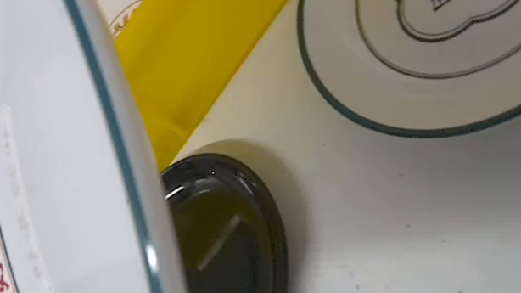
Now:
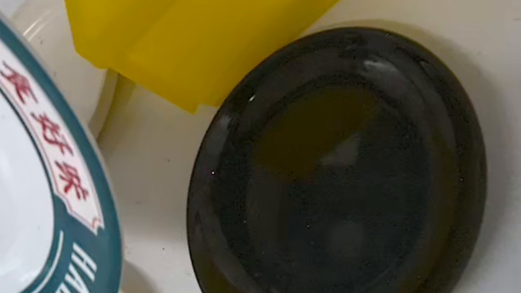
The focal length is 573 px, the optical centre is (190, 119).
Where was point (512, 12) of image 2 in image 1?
[295, 127]
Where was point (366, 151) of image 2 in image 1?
[220, 245]
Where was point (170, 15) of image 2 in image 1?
hidden
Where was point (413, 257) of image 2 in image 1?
out of view
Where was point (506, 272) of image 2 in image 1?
out of view
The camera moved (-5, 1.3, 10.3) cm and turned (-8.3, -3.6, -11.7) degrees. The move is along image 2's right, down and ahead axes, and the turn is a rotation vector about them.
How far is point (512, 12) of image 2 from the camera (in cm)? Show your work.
Same point in image 1: (295, 127)
Lens distortion: small, but non-square pixels can throw off triangulation
Estimated depth ≈ 25.2 cm
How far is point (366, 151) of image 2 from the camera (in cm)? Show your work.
Same point in image 1: (220, 245)
Lens distortion: small, but non-square pixels can throw off triangulation
Estimated depth ≈ 26.7 cm
